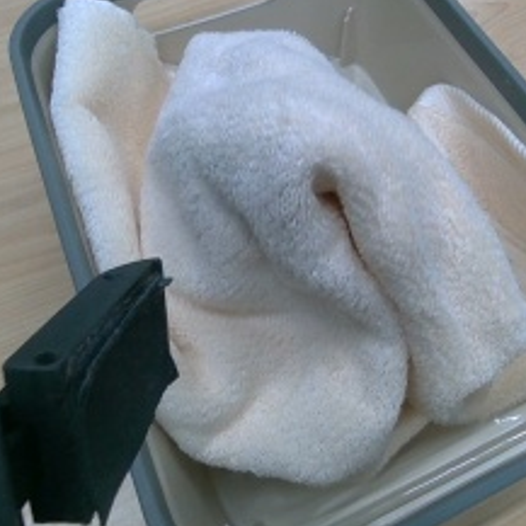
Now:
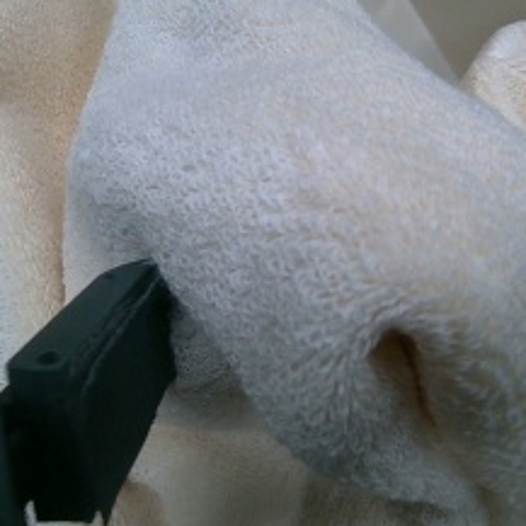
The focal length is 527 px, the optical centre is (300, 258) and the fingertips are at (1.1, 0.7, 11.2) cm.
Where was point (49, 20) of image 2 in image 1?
[130, 77]
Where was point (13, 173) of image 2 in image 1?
[110, 159]
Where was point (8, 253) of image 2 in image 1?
[109, 201]
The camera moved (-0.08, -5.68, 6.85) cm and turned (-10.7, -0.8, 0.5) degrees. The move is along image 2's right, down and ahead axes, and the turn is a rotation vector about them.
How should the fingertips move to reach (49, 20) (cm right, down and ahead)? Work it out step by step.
In image 1: (130, 77)
Lens distortion: small
Corrected for the turn = (130, 77) rotated by (10.7, 0.8, -0.5) degrees = (121, -39)
Disparity in x = 121 − 49 = 72 px
Pixels from centre = 121 − 300 = -179 px
Depth = (focal length × move right − pixels from centre × move ahead) / disparity = (527 × (-0.08) − (-179) × 6.85) / 72 = (-42.16 − (-1226.15)) / 72 = 1183.99 / 72 = 16.4 cm
Right of the camera = (x − centre x) × depth / focal length = (49 − 300) × 16.4 / 527 = -7.8 cm
Down from the camera = (y − centre y) × depth / focal length = (20 − 258) × 16.4 / 527 = -7.4 cm
From the fingertips = (right, down, depth) − fingertips = (-7.8, -7.4, 16.4) − (1.1, 0.7, 11.2) = (-8.9, -8.1, 5.2) cm
Between the fingers? no
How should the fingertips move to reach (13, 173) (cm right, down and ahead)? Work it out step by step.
In image 1: (110, 159)
Lens distortion: small
Corrected for the turn = (110, 159) rotated by (10.7, 0.8, -0.5) degrees = (107, 55)
Disparity in y = 55 − 173 = -118 px
Pixels from centre = 55 − 258 = -203 px
Depth = (focal length × move down − pixels from centre × move ahead) / disparity = (527 × (-5.68) − (-203) × 6.85) / (-118) = (-2993.36 − (-1390.55)) / (-118) = -1602.81 / (-118) = 13.6 cm
Right of the camera = (x − centre x) × depth / focal length = (13 − 300) × 13.6 / 527 = -7.4 cm
Down from the camera = (y − centre y) × depth / focal length = (173 − 258) × 13.6 / 527 = -2.2 cm
From the fingertips = (right, down, depth) − fingertips = (-7.4, -2.2, 13.6) − (1.1, 0.7, 11.2) = (-8.5, -2.9, 2.4) cm
Between the fingers? no
